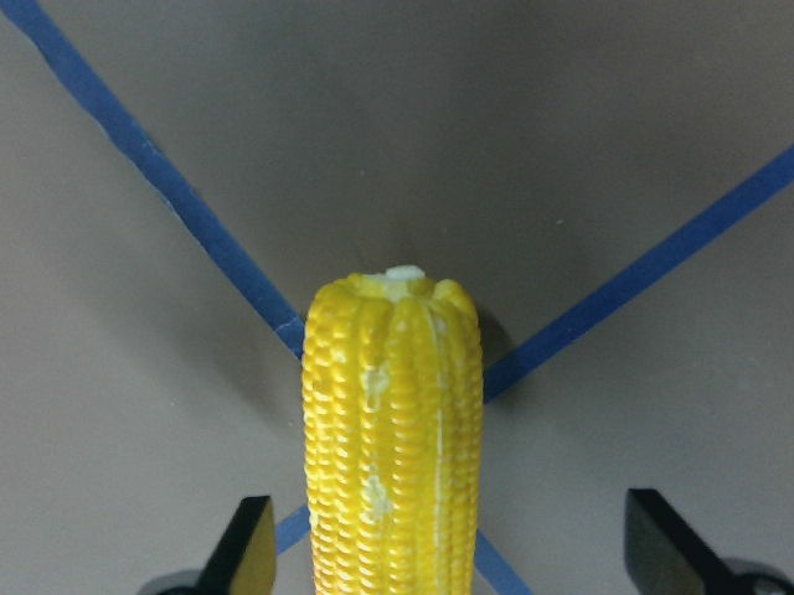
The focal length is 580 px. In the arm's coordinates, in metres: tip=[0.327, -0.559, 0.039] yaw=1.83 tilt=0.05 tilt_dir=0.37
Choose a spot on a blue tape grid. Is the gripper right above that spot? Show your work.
Blue tape grid: at (76, 74)
Going straight down, the gripper lands at: (445, 505)
Offset right in the image: about -0.109 m
Offset up in the image: about 0.125 m
Image right, in the arm's axes = (cos(yaw), sin(yaw)) = (cos(1.83), sin(1.83)) = (-0.256, 0.967)
Image up, in the arm's axes = (-sin(yaw), cos(yaw)) = (-0.967, -0.256)
Move = offset right * image right + offset up * image up = -0.109 * (-0.256, 0.967) + 0.125 * (-0.967, -0.256) = (-0.093, -0.137) m
Goal = tip + move = (0.327, -0.559) + (-0.093, -0.137) = (0.234, -0.696) m
Distance to move = sqrt((-0.093)^2 + (-0.137)^2) = 0.166 m
Lined up (within 0.02 m)? 0.166 >= 0.02, so no
